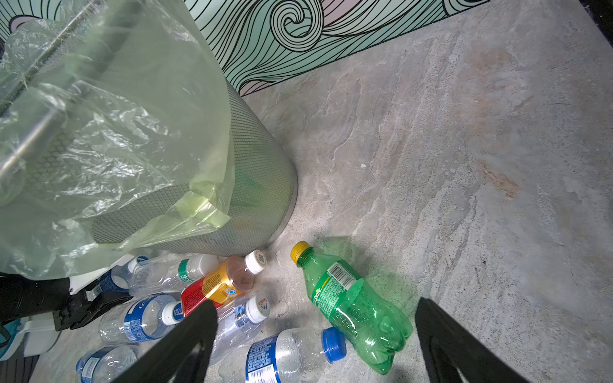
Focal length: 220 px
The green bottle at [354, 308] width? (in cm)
About 5.9 centimetres.
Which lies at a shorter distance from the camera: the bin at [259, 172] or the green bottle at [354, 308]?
The green bottle is closer.
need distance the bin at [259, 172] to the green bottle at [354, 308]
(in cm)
Roughly 18.7 centimetres in a straight line.
